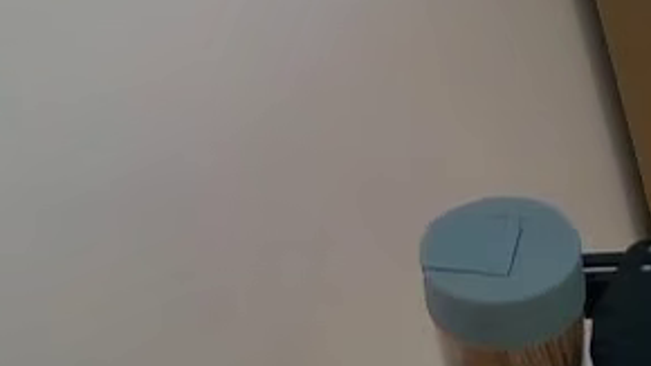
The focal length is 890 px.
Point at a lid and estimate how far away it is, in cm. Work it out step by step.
Position in the image: (501, 259)
Edges: (425, 280), (581, 264)
Apparent span = √((581 - 425)² + (280 - 264)²) = 157 px
Real span ≈ 4.7 cm
Distance = focal length · real span / apparent span = 890 · 4.7 / 157 = 26.6 cm
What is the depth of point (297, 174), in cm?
58.3
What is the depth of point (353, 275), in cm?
61.2
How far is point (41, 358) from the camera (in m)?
0.445
